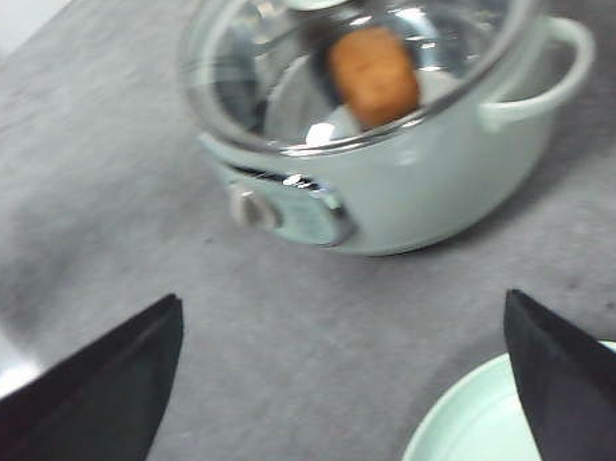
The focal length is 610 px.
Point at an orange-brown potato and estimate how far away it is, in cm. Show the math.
Location: (373, 77)
Opposite edges: (339, 90), (409, 60)
Apparent size = sqrt((409 - 339)^2 + (90 - 60)^2) = 76 px
Real size: about 5.3 cm
Depth = focal length * real size / apparent size = 610 * 5.3 / 76 = 42.5 cm
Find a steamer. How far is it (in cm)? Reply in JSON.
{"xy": [438, 182], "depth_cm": 34.7}
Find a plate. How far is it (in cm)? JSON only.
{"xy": [475, 437], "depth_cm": 33.2}
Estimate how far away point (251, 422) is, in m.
0.391
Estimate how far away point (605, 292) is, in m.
0.365
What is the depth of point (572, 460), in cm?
9.6
